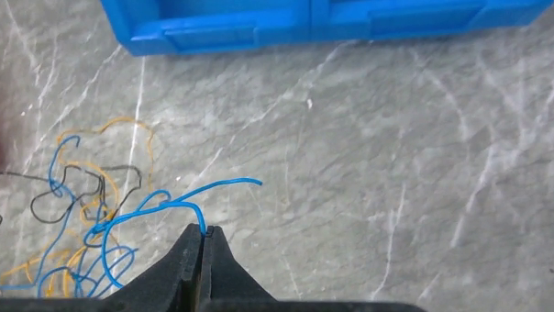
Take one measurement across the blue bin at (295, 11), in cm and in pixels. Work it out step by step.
Actual span ≈ 30.3 cm
Opposite edges: (105, 11), (542, 11)
Span in the image = 542 - 105 = 437 px
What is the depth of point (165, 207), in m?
0.354
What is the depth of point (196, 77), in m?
0.360
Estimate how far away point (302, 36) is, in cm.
30.6
